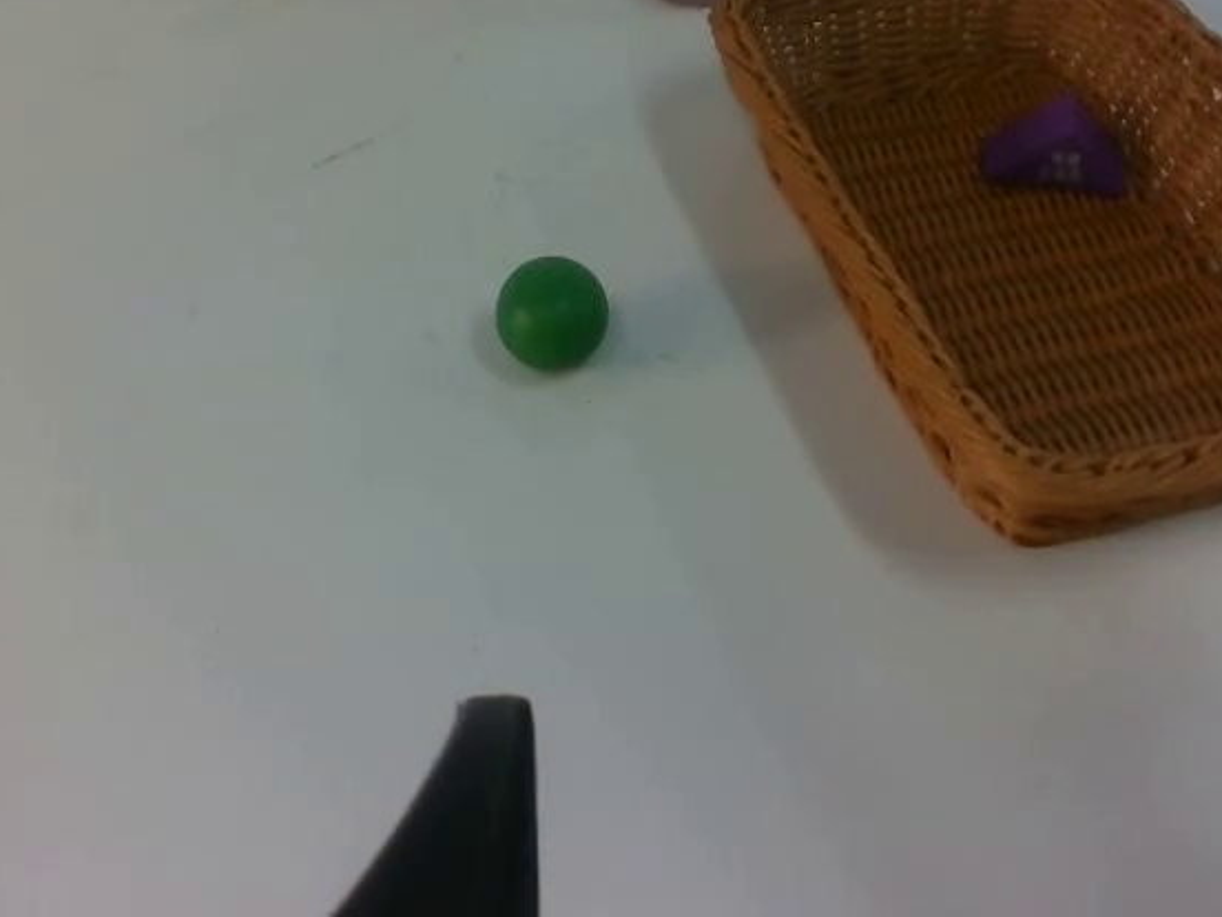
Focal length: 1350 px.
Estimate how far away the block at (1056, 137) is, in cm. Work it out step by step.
Real span ≈ 4.0 cm
Edges: (1052, 187), (1060, 94)
Span in pixels = √((1060 − 1052)² + (187 − 94)²) = 93 px
Depth = focal length × real span ÷ span in pixels = 1350 × 4.0 ÷ 93 = 58.1 cm
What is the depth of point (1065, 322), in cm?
54.4
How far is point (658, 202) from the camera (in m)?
0.609
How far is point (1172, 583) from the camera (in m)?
0.473
